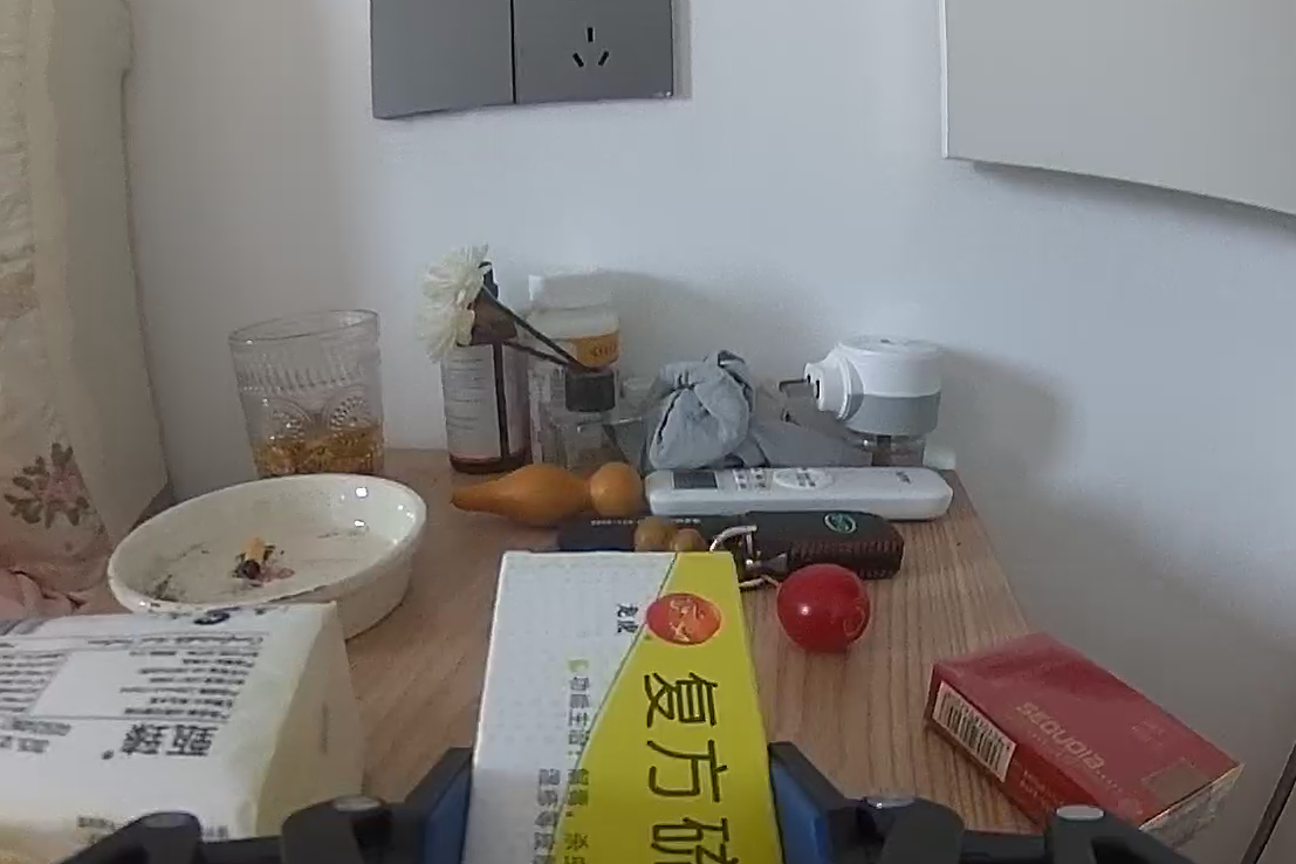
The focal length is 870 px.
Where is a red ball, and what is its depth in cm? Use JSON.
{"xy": [824, 607], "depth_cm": 27.7}
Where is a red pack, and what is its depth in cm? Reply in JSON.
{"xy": [1040, 718], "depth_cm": 21.0}
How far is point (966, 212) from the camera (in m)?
0.396
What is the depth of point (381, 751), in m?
0.243
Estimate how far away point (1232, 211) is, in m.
0.354
